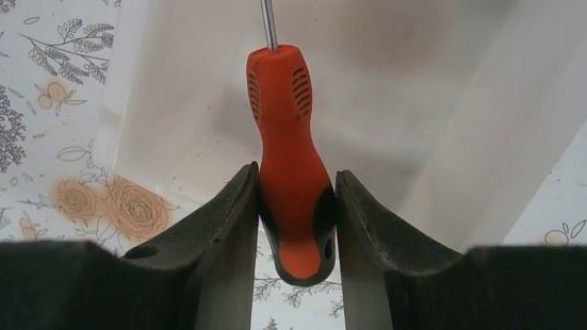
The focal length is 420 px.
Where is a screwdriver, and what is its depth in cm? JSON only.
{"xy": [297, 210], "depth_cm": 13.0}
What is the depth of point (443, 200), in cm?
19.3
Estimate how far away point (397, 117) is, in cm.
18.5
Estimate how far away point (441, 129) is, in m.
0.182
